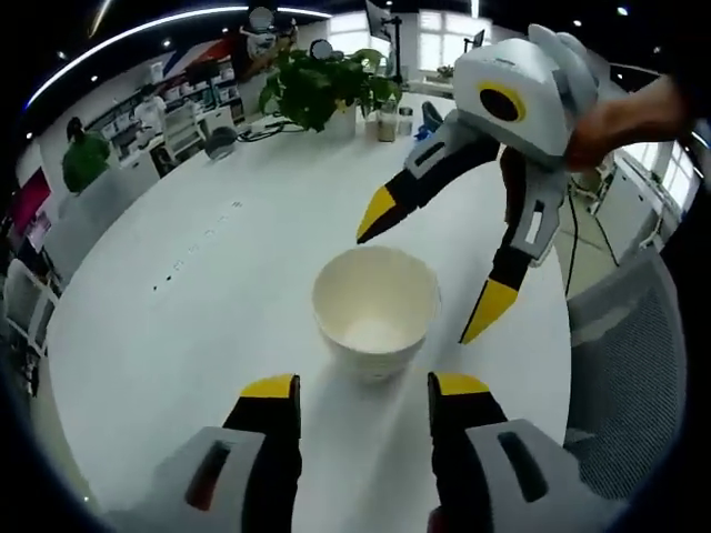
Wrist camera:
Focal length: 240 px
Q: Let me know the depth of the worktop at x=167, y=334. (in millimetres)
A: ~233 millimetres.
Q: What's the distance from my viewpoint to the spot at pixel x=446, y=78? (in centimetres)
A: ~274.9 centimetres.
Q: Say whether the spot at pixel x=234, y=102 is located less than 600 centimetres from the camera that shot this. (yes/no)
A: Yes.
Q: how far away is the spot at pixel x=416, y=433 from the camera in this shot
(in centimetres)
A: ~17.3 centimetres.
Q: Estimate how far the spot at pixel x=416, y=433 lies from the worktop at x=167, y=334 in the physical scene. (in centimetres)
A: ~33.2 centimetres.
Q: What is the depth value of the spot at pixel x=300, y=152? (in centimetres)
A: ~57.7 centimetres.
